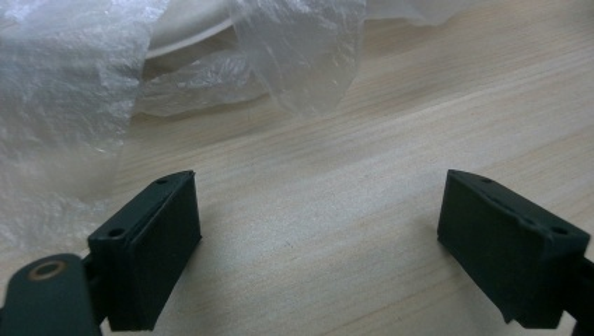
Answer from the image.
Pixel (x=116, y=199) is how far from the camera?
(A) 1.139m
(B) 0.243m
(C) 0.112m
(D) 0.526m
C
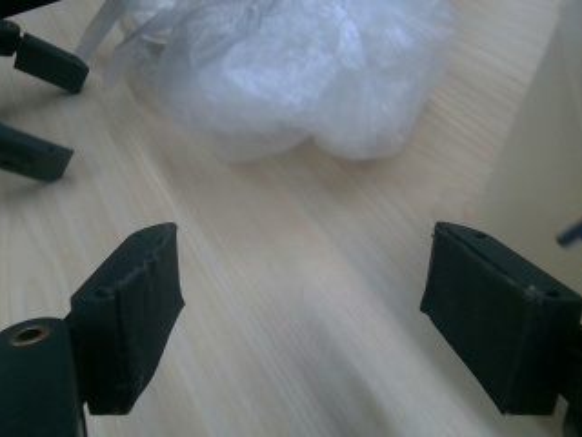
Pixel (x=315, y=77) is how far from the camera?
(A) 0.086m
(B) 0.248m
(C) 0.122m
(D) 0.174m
D
